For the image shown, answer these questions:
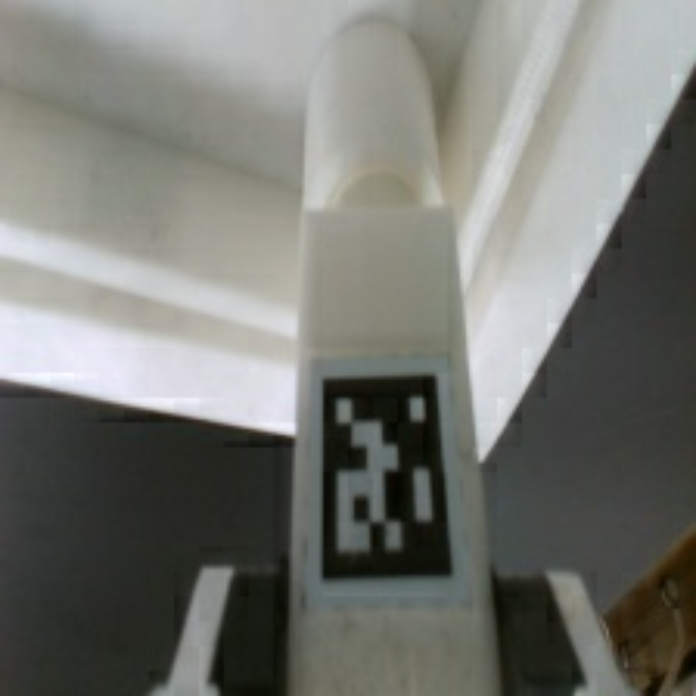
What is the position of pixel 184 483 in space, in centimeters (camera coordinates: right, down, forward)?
(-7.5, 3.5, 21.9)

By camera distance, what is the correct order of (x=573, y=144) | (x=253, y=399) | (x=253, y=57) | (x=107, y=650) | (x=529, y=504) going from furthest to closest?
(x=107, y=650) > (x=529, y=504) > (x=253, y=399) > (x=253, y=57) > (x=573, y=144)

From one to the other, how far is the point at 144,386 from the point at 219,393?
0.067 ft

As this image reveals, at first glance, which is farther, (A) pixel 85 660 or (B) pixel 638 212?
(A) pixel 85 660

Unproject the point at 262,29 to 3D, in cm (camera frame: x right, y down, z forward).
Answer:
(-2.2, -4.2, 11.8)

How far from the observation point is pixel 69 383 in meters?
0.137

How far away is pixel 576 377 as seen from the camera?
187 mm

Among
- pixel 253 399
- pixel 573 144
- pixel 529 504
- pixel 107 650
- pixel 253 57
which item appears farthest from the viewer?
pixel 107 650

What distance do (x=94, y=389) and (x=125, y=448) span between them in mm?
73

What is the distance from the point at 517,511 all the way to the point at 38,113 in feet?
0.684

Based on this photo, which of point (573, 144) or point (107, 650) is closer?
point (573, 144)

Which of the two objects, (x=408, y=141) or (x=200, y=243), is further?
(x=200, y=243)

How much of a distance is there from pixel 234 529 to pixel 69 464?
7.3cm

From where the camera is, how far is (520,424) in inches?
7.91

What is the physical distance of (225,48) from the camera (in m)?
0.121

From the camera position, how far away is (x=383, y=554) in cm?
6.8

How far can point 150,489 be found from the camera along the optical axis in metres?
0.221

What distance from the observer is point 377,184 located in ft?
0.334

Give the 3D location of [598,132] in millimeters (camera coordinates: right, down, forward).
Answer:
(48, -23, 97)

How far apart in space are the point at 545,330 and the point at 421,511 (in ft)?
0.226

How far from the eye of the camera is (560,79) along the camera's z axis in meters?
0.093

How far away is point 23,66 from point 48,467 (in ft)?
0.400

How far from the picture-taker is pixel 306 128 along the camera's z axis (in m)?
0.129
